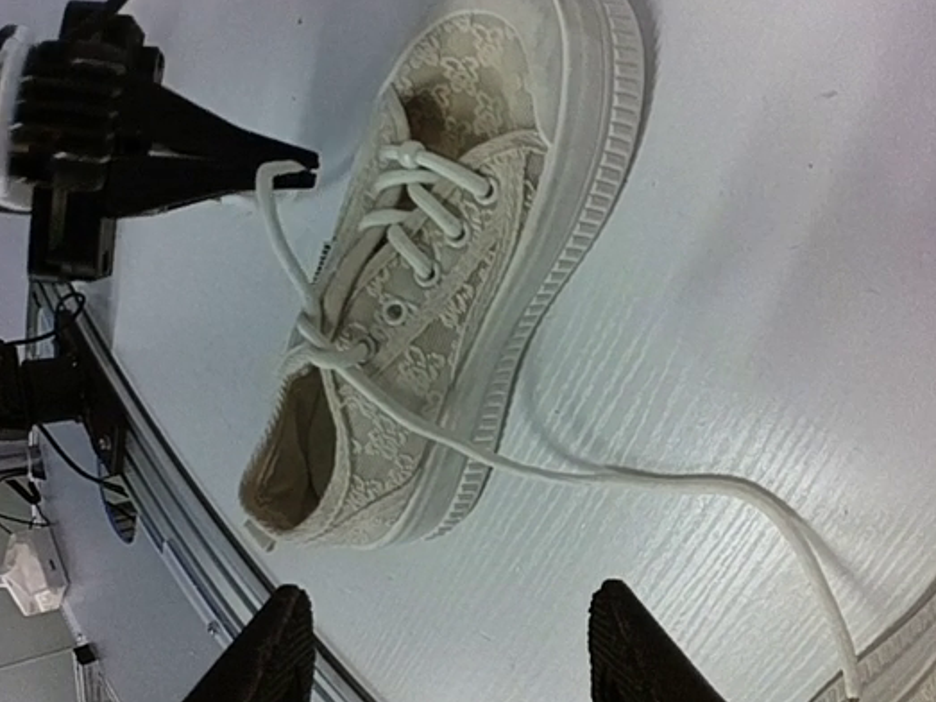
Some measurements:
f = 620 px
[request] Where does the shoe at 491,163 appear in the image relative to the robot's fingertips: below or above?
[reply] Above.
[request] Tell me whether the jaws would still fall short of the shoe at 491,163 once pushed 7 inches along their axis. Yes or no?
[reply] No.
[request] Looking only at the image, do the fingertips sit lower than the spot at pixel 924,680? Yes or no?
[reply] No.
